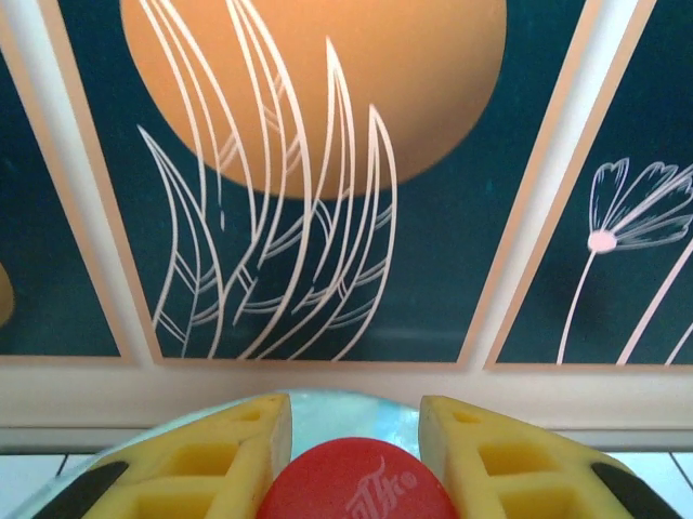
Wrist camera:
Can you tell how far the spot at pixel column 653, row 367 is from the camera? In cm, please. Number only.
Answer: 47.7
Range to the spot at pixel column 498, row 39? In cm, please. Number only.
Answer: 26.3
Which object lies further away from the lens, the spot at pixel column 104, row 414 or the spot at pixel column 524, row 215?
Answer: spot at pixel column 104, row 414
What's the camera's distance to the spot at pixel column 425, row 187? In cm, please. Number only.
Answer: 32.6
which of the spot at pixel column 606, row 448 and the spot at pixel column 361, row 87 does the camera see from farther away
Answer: spot at pixel column 606, row 448
